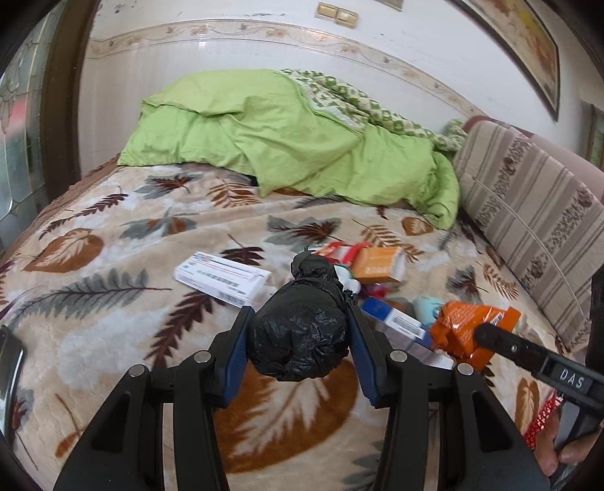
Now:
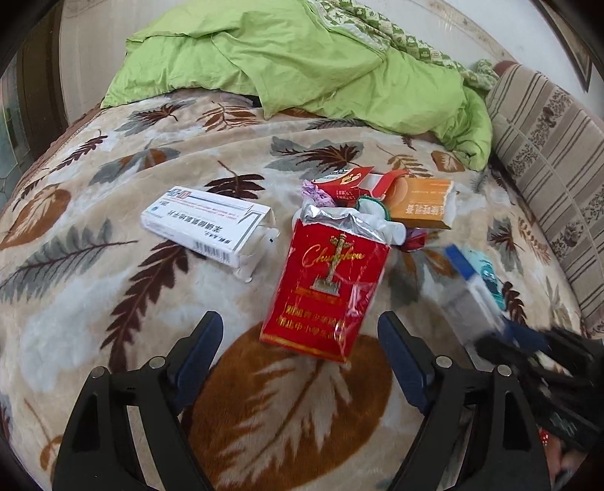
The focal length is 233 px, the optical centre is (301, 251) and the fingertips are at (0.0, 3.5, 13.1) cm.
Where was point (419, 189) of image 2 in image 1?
[375, 256]
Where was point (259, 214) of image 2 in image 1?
[264, 276]
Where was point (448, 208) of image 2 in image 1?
[397, 267]
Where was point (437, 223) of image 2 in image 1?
[388, 278]
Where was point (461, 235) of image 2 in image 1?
[421, 287]
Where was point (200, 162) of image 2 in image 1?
[215, 234]
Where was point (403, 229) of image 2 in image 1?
[359, 285]
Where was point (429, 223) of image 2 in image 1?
[382, 279]
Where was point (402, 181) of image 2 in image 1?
[364, 250]
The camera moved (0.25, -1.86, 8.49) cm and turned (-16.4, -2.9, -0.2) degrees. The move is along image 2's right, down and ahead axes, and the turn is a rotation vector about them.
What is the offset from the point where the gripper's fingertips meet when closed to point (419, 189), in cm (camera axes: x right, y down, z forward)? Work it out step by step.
Same point in image 1: (375, 256)
Lens distortion: too large to triangulate
Estimated depth ≈ 18.2 cm
Right of the camera ≈ 10.5 cm
Down from the camera ≈ -5.5 cm
Offset = (right, down, depth) - fingertips = (10.5, -5.5, 18.2) - (0.0, 3.5, 13.1) = (10.5, -9.0, 5.1) cm
Is that point where the fingertips would close? no
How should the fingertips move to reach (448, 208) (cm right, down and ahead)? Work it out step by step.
Same point in image 1: (397, 267)
Lens distortion: too large to triangulate
Estimated depth ≈ 16.5 cm
Right of the camera ≈ 12.4 cm
Down from the camera ≈ -3.6 cm
Offset = (right, down, depth) - fingertips = (12.4, -3.6, 16.5) - (0.0, 3.5, 13.1) = (12.4, -7.1, 3.4) cm
Is that point where the fingertips would close? no
